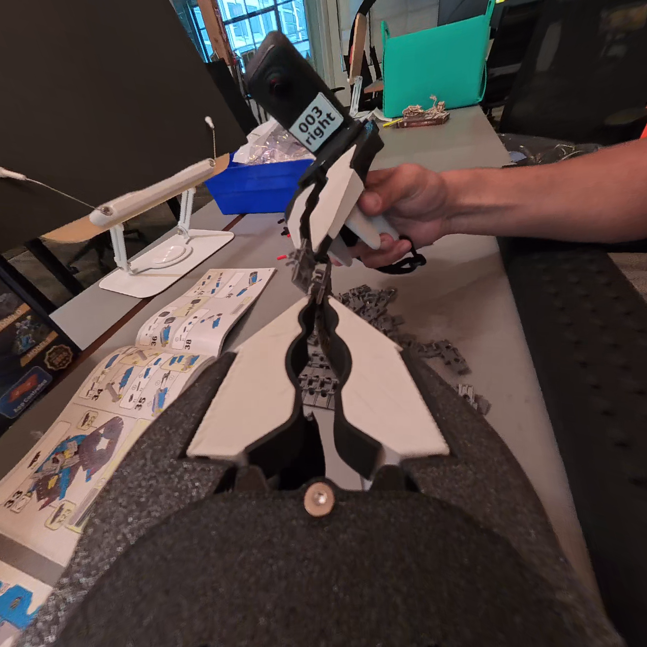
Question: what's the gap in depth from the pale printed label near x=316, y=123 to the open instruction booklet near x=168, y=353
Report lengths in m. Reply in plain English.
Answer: Around 0.076 m, I think.

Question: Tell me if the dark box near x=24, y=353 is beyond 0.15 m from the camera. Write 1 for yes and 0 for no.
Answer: 1

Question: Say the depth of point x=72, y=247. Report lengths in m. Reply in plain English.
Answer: The camera is 2.532 m from point x=72, y=247.

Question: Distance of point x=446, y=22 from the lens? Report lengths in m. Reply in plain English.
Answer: I'd say 4.286 m.

